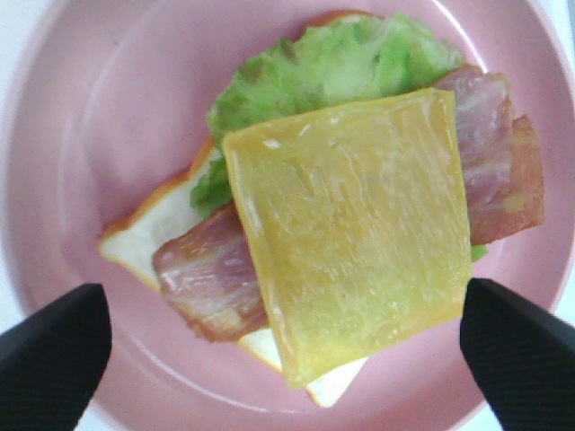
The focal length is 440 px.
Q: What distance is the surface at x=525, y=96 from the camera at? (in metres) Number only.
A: 0.174
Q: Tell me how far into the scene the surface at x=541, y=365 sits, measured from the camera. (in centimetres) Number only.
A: 8.9
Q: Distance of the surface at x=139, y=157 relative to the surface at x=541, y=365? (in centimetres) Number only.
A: 13.2
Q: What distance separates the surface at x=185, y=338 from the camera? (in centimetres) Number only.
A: 17.4
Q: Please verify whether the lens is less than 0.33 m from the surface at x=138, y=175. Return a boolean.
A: true
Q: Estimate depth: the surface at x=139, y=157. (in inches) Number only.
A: 6.2
